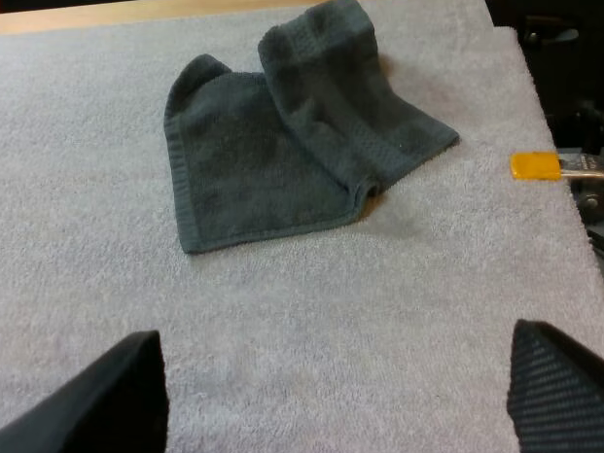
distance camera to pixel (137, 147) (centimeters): 53
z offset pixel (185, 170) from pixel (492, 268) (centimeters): 9
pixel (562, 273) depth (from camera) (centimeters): 38
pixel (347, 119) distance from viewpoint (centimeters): 48
